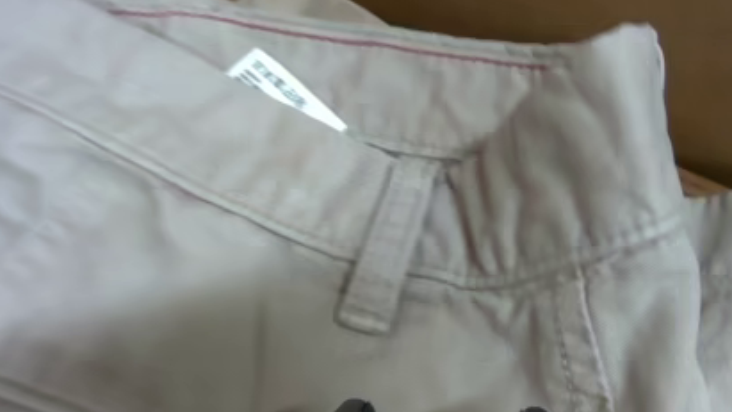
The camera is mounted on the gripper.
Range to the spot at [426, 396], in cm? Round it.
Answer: The depth is 13 cm.
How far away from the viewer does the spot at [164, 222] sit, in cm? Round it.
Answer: I'd say 15 cm.
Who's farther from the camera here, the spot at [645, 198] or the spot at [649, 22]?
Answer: The spot at [649, 22], I'd say.
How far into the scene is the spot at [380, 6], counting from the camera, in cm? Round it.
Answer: It's about 22 cm away.
